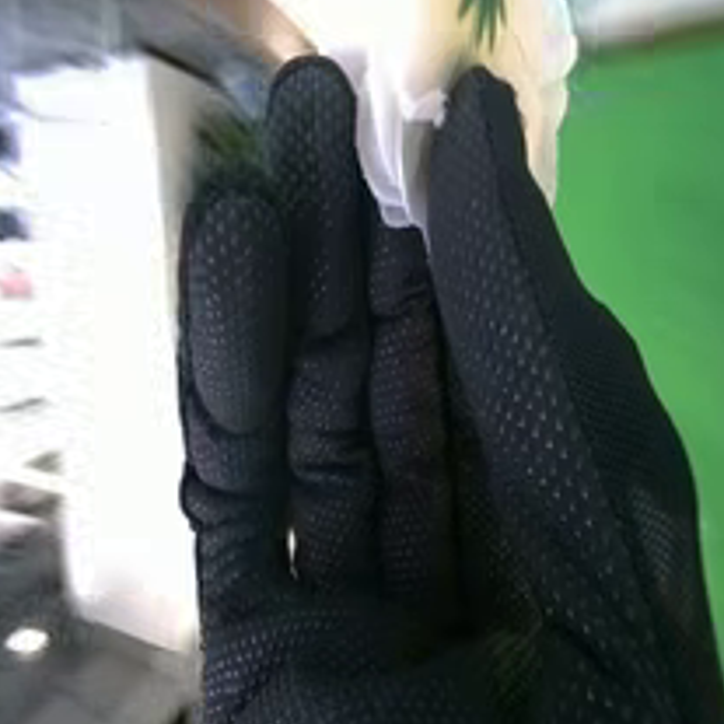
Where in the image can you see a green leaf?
(484, 5)

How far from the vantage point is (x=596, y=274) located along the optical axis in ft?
3.10

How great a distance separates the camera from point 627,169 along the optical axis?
912 mm

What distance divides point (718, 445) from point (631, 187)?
16.30 inches

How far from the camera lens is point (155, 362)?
2557mm

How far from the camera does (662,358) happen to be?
92.6cm

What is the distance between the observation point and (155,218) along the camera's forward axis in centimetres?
244.6

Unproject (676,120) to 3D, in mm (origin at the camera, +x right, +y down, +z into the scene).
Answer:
(729, -314, 880)

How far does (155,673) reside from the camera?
2.64 meters

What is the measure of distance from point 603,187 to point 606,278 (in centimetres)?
12.4

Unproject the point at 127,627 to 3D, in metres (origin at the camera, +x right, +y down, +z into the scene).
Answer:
(-1.634, 1.046, 2.796)

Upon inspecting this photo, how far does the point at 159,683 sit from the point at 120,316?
135.5cm

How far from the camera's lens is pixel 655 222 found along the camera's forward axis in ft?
2.97

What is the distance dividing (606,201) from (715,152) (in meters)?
0.23

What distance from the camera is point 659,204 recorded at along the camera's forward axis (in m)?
0.90
